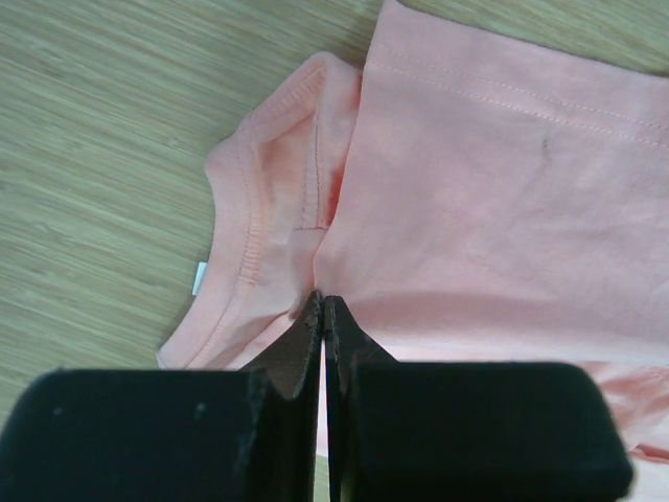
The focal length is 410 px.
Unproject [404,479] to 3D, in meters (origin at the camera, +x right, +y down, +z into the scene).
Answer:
(0.006, 0.019, 0.034)

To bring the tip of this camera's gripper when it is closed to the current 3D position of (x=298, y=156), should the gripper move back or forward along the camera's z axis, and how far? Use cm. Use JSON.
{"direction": "forward", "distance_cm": 4.1}

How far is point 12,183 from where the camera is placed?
0.715 ft

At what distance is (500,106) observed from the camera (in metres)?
0.170

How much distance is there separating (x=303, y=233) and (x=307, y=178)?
27 mm

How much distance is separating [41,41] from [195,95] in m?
0.071

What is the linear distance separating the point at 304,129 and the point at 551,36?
10.5 centimetres

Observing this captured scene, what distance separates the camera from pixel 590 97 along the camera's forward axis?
166 millimetres

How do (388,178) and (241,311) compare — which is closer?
(388,178)

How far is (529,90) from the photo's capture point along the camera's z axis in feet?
0.547

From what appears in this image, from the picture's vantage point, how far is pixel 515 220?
0.618 ft

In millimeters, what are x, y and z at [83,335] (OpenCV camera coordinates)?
(-168, 55, 271)

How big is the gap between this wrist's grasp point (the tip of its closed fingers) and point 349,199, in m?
0.057

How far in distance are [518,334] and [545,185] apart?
0.075 meters

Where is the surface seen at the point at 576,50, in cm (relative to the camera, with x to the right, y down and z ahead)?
(9.5, -7.9, 15.9)

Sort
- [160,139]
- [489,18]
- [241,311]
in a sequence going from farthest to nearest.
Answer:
1. [241,311]
2. [160,139]
3. [489,18]

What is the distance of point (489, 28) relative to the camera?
159mm

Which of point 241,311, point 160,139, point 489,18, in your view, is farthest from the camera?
point 241,311

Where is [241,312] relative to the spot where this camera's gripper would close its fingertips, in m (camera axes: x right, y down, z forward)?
(-0.051, 0.016, 0.088)

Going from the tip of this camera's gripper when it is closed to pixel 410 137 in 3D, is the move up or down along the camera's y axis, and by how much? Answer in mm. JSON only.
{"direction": "up", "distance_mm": 68}

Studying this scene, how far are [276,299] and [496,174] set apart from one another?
13.0 cm

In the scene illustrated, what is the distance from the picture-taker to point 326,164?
0.600ft

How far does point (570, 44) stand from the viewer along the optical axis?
0.158 meters

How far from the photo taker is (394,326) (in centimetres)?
20.5

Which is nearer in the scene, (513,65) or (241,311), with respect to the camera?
(513,65)

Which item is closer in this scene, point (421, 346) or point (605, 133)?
point (605, 133)

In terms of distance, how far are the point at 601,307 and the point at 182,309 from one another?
230mm
